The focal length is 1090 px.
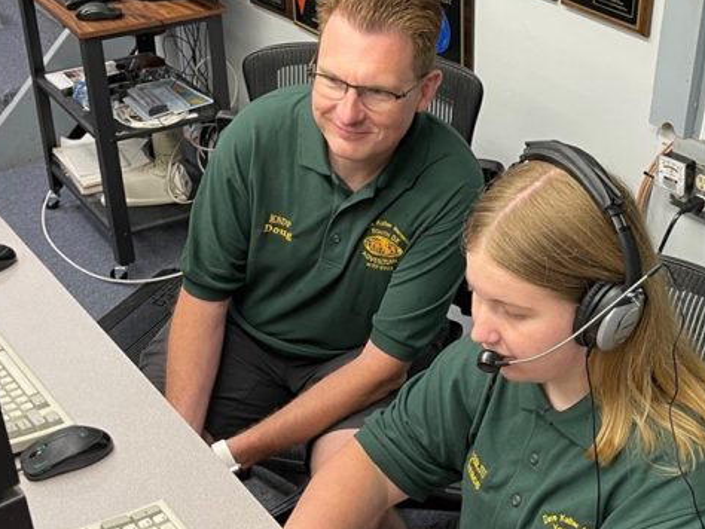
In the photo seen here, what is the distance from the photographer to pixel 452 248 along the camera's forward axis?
169 centimetres

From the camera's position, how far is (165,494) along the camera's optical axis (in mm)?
1279

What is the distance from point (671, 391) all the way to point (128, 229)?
7.29ft

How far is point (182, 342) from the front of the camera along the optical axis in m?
1.82

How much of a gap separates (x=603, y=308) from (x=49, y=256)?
2.46 metres

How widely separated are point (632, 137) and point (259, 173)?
2.31 feet

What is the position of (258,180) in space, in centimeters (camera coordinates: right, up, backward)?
(-15, 13, -177)

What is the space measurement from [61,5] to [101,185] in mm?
512

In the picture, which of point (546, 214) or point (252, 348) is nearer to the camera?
point (546, 214)

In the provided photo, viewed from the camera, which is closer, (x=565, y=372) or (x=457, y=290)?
(x=565, y=372)

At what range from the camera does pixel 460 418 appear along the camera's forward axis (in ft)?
4.20

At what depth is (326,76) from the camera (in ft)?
5.28

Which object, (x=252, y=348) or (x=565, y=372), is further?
(x=252, y=348)

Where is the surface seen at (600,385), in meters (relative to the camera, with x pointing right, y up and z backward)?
(0.26, -0.13, -1.11)

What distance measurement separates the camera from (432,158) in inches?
67.8

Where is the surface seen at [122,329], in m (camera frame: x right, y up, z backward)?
(-0.40, -0.11, -1.98)

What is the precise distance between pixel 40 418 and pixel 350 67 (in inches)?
25.1

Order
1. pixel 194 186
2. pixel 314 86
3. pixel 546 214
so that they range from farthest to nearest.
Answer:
1. pixel 194 186
2. pixel 314 86
3. pixel 546 214

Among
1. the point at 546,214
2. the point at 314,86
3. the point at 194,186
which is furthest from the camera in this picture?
the point at 194,186

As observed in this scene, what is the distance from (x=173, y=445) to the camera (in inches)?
53.3

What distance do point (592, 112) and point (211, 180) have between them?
0.75m

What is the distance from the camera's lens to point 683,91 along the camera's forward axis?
1798 mm

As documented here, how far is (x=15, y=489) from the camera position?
27.3 inches
